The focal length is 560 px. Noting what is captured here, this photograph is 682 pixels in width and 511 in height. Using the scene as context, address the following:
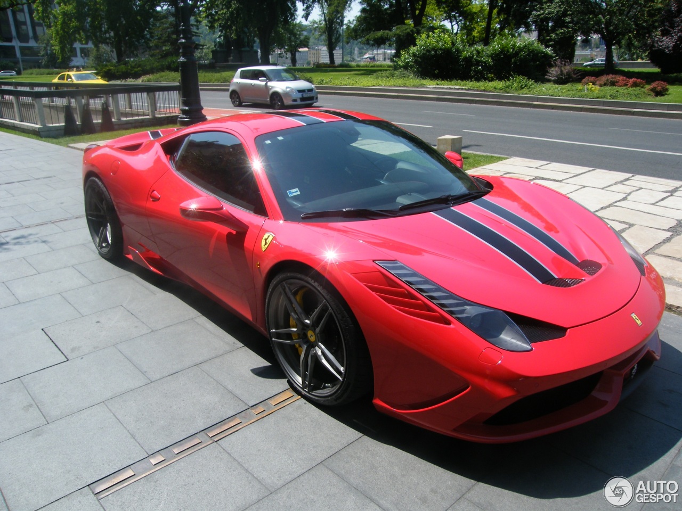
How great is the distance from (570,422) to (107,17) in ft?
204

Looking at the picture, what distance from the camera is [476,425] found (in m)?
2.29

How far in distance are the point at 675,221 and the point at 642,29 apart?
2725cm

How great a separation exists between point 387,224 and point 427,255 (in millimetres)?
386

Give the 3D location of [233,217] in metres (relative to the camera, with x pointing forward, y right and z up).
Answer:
(3.29, -0.64, 0.23)

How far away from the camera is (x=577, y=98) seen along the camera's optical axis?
1877cm

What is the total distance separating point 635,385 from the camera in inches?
100

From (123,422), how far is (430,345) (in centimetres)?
167

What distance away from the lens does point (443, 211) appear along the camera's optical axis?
312cm

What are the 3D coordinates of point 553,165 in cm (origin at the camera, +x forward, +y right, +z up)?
(908, 347, 147)

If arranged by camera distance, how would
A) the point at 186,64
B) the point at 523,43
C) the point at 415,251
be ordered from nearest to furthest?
the point at 415,251 → the point at 186,64 → the point at 523,43

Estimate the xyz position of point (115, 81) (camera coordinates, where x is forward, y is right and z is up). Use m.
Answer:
(41.41, -16.78, 12.93)

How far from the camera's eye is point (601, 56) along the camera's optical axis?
7838cm

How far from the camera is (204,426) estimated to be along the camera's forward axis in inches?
111

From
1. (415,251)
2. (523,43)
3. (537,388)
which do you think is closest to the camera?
(537,388)

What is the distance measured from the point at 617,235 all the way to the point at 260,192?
2.13m

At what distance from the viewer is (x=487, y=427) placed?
7.52ft

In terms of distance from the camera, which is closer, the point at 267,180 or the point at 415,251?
the point at 415,251

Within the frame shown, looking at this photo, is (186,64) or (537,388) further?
(186,64)

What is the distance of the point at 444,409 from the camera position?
2.32 m

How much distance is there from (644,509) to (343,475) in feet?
3.99

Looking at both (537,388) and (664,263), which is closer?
(537,388)

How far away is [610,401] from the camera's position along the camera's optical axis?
2379mm
